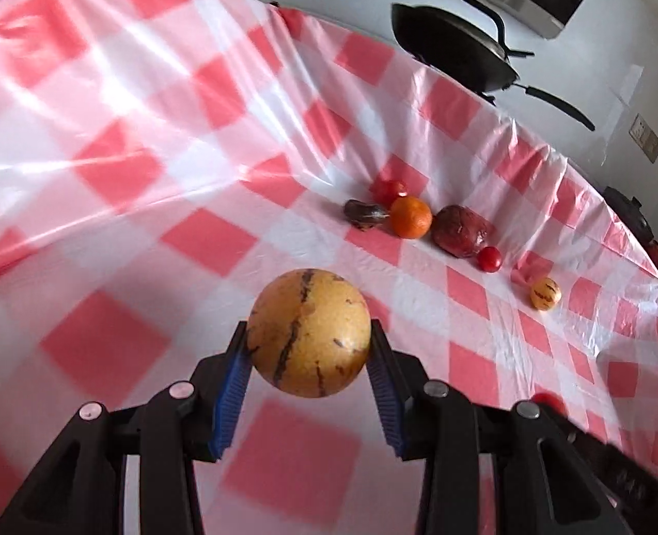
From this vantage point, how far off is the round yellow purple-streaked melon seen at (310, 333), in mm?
90

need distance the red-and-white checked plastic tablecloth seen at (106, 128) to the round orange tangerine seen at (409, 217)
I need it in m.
0.277

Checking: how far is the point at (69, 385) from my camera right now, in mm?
104

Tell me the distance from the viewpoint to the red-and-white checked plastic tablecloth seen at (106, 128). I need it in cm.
15.7

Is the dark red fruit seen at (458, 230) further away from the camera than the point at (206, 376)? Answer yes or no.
yes

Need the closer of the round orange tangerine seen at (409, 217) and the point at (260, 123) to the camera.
point at (260, 123)

